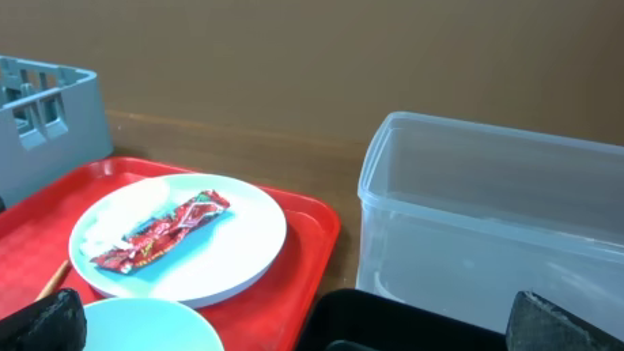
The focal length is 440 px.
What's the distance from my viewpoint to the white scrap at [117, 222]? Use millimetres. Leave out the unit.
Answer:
402
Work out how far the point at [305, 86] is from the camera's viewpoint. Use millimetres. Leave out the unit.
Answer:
611
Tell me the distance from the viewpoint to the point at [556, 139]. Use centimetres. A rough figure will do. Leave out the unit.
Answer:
41
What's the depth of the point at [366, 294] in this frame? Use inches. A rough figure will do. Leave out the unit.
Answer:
12
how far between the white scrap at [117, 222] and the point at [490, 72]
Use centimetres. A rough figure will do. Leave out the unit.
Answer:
46
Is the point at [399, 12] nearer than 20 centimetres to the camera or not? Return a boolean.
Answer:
False
